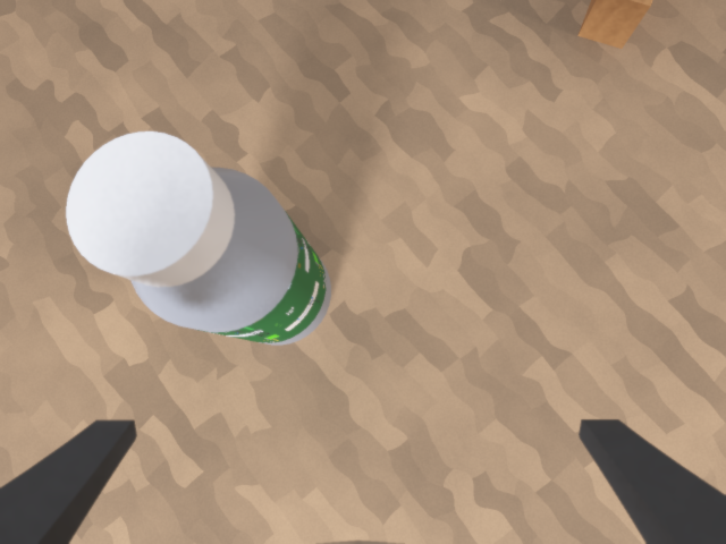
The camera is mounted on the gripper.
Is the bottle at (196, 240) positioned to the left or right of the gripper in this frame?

Left.

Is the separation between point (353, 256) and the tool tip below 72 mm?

No.

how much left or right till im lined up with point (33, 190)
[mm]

Left: 149 mm.

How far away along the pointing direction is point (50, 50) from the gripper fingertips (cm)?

18.3 cm.

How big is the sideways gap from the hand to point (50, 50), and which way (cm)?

Left: 15.0 cm.

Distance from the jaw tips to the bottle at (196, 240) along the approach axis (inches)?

0.4 in.

